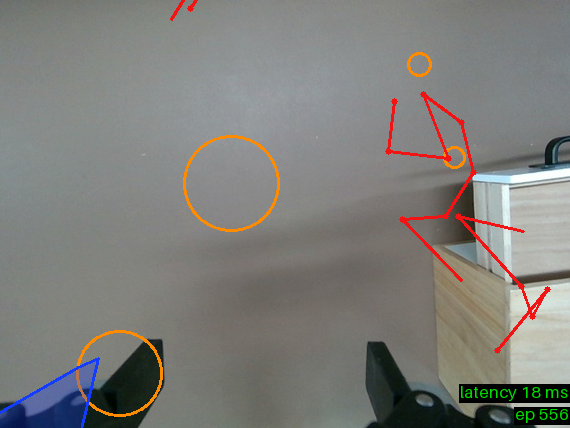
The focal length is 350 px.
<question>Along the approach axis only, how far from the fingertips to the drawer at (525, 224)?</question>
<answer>29.2cm.</answer>
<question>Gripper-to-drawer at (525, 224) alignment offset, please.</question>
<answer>Right by 32.3cm, then up by 2.8cm.</answer>
